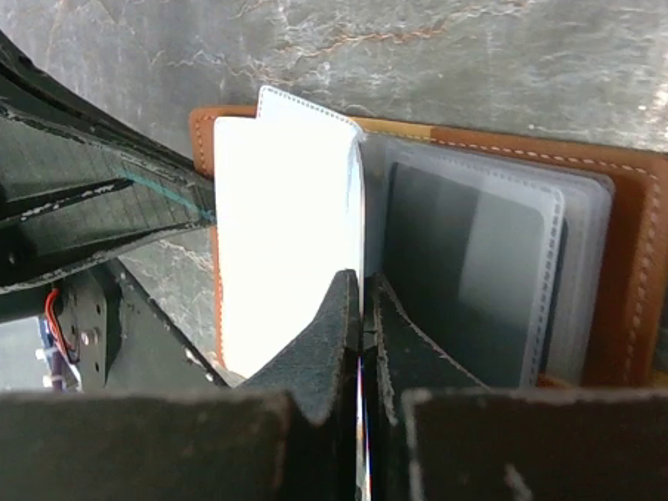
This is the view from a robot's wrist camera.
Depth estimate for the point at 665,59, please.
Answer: Approximately 9.9 cm
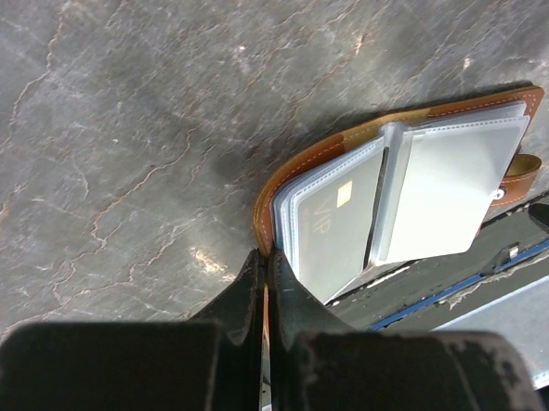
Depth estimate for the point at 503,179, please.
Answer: Approximately 18.3 cm
